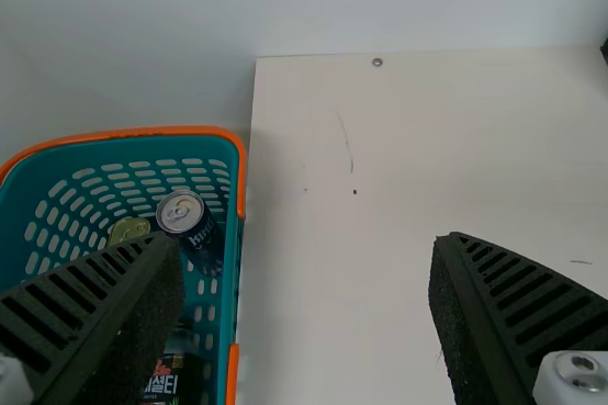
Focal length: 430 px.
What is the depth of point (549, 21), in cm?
56.6
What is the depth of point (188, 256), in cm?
53.3
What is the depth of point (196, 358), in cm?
51.5
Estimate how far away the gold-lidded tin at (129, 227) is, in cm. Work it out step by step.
Actual size: about 5.6 cm
Edge pixels: (110, 234), (149, 221)
Size in the image = sqrt((149 - 110)^2 + (234 - 221)^2) = 41 px
Depth = focal length * actual size / size in the image = 430 * 5.6 / 41 = 58.7 cm
